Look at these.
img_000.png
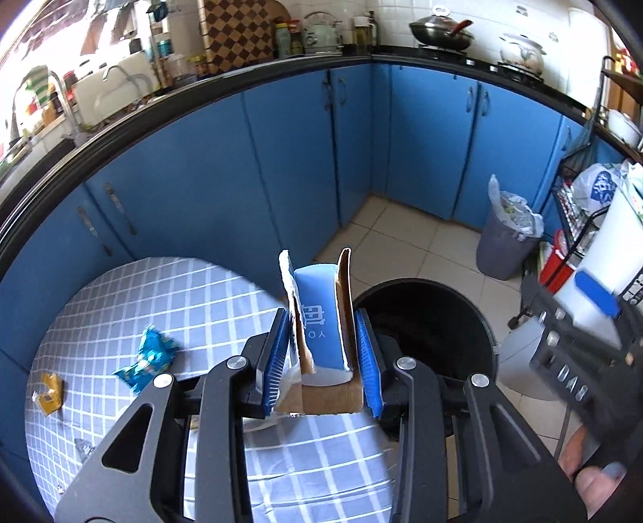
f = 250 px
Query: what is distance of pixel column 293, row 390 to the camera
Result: 3.7 inches
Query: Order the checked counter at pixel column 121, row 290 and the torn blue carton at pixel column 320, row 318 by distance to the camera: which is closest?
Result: the torn blue carton
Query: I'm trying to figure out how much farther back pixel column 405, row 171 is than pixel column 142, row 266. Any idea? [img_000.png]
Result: 32.5 inches
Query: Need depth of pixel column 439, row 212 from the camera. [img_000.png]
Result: 45.4 inches
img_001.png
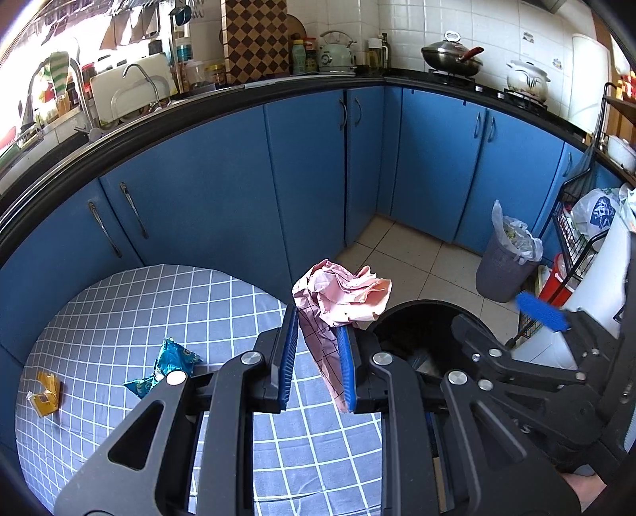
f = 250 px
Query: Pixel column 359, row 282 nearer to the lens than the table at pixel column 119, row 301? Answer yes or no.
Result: yes
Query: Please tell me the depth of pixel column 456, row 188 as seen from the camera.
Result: 38.0 inches
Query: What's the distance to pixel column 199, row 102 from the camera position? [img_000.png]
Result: 14.7 inches
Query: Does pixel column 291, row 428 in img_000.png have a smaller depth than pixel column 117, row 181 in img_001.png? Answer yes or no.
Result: yes
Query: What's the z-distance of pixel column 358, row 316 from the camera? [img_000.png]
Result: 4.3 inches
